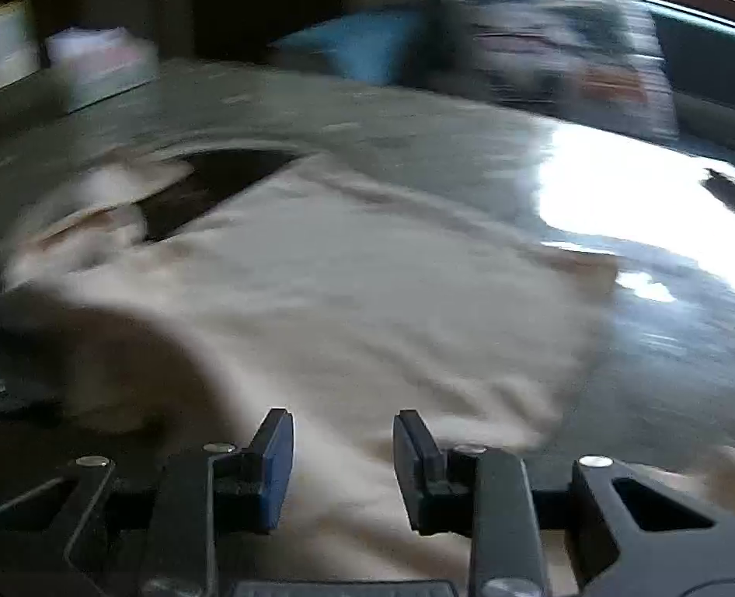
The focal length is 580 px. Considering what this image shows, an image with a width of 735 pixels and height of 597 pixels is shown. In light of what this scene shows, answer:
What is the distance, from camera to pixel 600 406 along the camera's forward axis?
29.1cm

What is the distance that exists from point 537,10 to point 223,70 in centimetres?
117.3

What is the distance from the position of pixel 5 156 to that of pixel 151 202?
0.243m

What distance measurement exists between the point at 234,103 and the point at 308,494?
20.77 inches

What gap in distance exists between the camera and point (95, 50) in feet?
2.086

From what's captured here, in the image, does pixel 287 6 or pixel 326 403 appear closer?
pixel 326 403

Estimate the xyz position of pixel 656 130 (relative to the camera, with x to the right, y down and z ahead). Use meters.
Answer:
(0.827, -0.468, 1.448)

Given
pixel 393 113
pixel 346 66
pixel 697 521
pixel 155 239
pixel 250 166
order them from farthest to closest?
1. pixel 346 66
2. pixel 393 113
3. pixel 250 166
4. pixel 155 239
5. pixel 697 521

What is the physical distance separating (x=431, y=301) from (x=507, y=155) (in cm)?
25.6

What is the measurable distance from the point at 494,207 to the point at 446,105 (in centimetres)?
24.3

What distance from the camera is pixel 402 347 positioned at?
31.9 centimetres

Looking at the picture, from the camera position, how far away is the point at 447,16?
1.651 m

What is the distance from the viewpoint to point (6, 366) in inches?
9.01

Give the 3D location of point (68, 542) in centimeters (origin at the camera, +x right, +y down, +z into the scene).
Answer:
(-3.8, 3.2, 6.3)

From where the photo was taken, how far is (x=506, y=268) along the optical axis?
38.4cm

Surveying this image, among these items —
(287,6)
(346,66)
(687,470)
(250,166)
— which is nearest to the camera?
(687,470)

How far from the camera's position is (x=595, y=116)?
143.8 cm

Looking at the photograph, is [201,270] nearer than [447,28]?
Yes

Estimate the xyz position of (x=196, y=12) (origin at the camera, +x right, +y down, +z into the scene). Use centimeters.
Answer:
(-78.7, -133.6, 237.8)

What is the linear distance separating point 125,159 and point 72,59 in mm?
228

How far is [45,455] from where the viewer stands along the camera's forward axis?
9.82 inches

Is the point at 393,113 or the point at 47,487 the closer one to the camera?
the point at 47,487

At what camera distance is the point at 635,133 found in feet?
4.717
